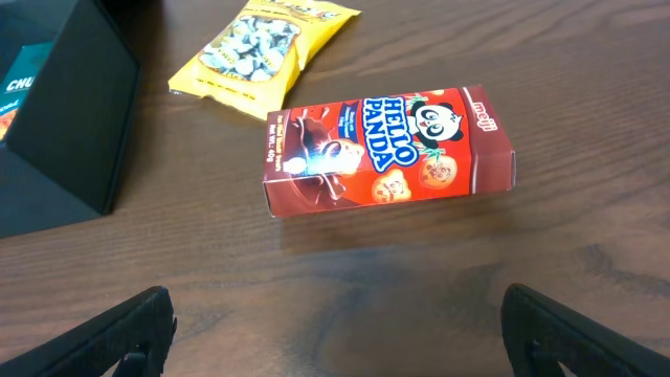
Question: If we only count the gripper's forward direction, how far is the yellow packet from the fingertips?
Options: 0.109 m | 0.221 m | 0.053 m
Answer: 0.221 m

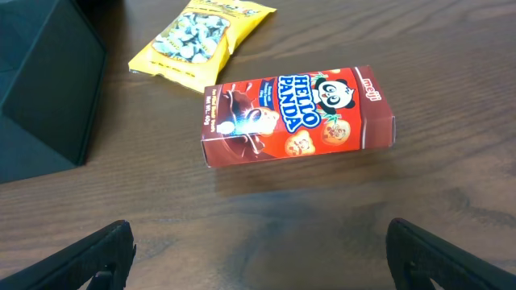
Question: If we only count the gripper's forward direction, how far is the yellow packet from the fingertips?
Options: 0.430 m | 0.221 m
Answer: 0.221 m

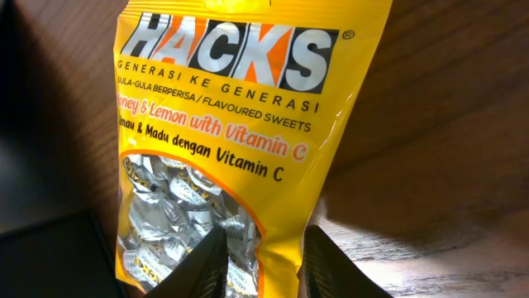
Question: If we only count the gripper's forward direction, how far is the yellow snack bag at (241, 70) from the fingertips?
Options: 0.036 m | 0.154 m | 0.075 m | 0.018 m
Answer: 0.018 m

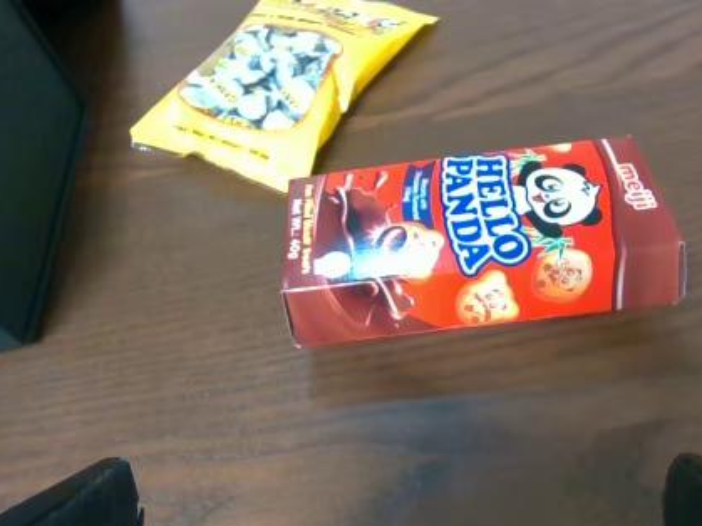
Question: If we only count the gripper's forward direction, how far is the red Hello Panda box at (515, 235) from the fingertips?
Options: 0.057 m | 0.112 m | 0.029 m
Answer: 0.112 m

